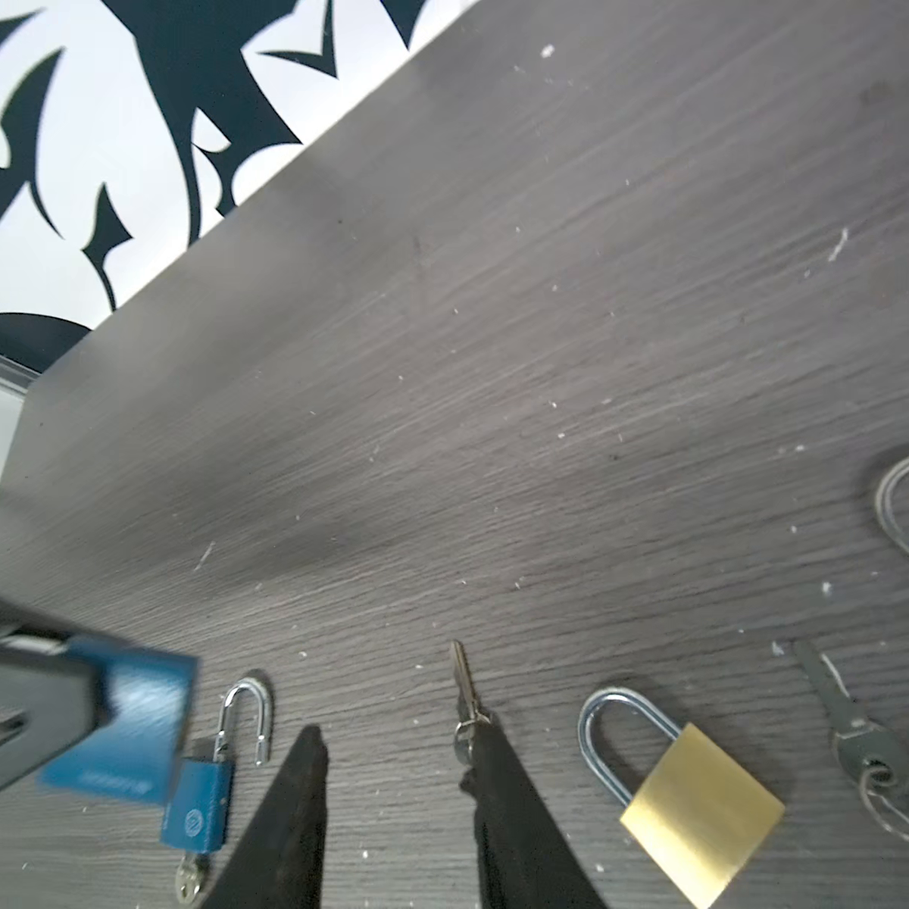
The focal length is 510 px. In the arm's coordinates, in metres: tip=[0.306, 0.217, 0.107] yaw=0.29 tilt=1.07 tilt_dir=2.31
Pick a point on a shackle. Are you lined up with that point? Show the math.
Shackle: pixel (613, 695)
Where the gripper would land if lowered straight down: (588, 737)
Offset right in the image ≈ 0.010 m
Offset up in the image ≈ 0.012 m
Image right, in the arm's axes = (cos(yaw), sin(yaw)) = (cos(0.29), sin(0.29)) = (0.958, 0.286)
Image up, in the arm's axes = (-sin(yaw), cos(yaw)) = (-0.286, 0.958)
Move = offset right * image right + offset up * image up = 0.010 * (0.958, 0.286) + 0.012 * (-0.286, 0.958) = (0.006, 0.014) m
Target = tip + move = (0.306, 0.217) + (0.006, 0.014) = (0.312, 0.231) m
Length of the move = sqrt(0.006^2 + 0.014^2) = 0.015 m
Lined up (within 0.02 m)? 0.015 < 0.02, so yes
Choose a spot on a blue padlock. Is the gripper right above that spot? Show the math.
Blue padlock: pixel (194, 819)
Where the gripper would land if lowered straight down: (588, 737)
Offset right in the image ≈ -0.186 m
Offset up in the image ≈ -0.033 m
Image right, in the arm's axes = (cos(yaw), sin(yaw)) = (cos(0.29), sin(0.29)) = (0.958, 0.286)
Image up, in the arm's axes = (-sin(yaw), cos(yaw)) = (-0.286, 0.958)
Move = offset right * image right + offset up * image up = -0.186 * (0.958, 0.286) + (-0.033) * (-0.286, 0.958) = (-0.169, -0.085) m
Target = tip + move = (0.306, 0.217) + (-0.169, -0.085) = (0.137, 0.132) m
Length of the move = sqrt((-0.169)^2 + (-0.085)^2) = 0.189 m
Lined up (within 0.02 m)? 0.189 >= 0.02, so no
